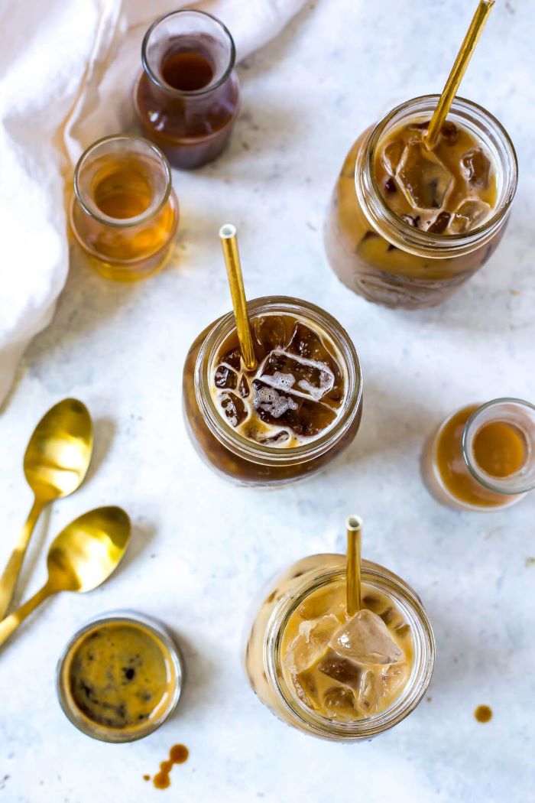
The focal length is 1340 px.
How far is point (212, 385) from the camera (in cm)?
57.0
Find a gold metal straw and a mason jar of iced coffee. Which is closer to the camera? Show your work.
Gold metal straw: pixel (238, 292), depth: about 52.7 cm
Mason jar of iced coffee: pixel (421, 204), depth: about 59.0 cm
Depths: 52.7 < 59.0
Closer: gold metal straw
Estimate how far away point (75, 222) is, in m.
0.656
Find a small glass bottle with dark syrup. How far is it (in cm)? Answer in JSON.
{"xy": [189, 87], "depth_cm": 65.9}
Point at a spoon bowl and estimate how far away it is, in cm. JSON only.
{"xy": [59, 450], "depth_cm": 65.6}
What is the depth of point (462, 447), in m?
0.625
